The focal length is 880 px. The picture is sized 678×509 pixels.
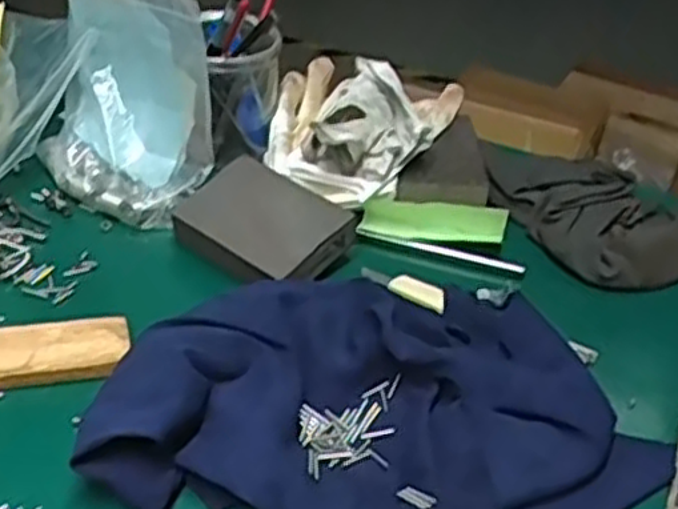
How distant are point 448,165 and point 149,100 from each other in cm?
21.3

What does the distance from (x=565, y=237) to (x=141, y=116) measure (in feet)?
0.98

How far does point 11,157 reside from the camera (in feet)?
1.92

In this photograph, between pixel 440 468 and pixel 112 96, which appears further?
pixel 112 96

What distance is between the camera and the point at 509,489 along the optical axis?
0.42 metres

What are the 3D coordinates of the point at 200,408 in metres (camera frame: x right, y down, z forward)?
(-0.068, 0.075, 0.429)

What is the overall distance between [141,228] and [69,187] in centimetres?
6.2

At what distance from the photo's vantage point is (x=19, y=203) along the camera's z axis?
589 millimetres

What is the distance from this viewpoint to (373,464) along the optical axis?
17.07 inches

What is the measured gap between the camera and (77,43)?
1.994 feet

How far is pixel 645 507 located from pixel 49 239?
38.5 cm

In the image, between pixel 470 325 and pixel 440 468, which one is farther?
pixel 470 325

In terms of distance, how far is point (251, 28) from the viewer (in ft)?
2.09

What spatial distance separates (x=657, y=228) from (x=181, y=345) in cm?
36.3

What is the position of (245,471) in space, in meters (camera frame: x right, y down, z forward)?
(-0.043, 0.100, 0.409)

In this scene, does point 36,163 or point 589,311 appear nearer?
point 589,311

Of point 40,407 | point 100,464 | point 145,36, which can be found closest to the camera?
point 100,464

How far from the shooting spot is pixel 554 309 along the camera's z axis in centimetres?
53.4

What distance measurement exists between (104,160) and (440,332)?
0.28 metres

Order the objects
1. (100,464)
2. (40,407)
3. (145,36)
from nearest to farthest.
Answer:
(100,464), (40,407), (145,36)

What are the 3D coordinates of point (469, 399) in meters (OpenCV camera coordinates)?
(0.065, 0.072, 0.443)

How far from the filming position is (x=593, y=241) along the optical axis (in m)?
0.59

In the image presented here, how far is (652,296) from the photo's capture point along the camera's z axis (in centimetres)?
54.9
